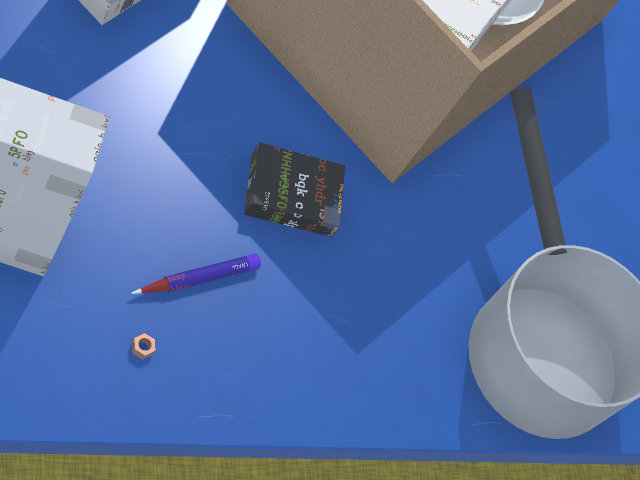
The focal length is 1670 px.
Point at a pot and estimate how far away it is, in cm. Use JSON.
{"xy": [557, 321], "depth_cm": 171.7}
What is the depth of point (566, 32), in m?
1.779
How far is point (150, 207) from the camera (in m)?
1.618
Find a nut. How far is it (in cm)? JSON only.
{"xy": [145, 340], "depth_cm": 154.6}
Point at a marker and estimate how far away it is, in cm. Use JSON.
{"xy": [203, 274], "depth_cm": 158.7}
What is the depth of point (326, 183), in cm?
166.8
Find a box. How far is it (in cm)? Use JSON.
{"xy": [295, 190], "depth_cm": 165.2}
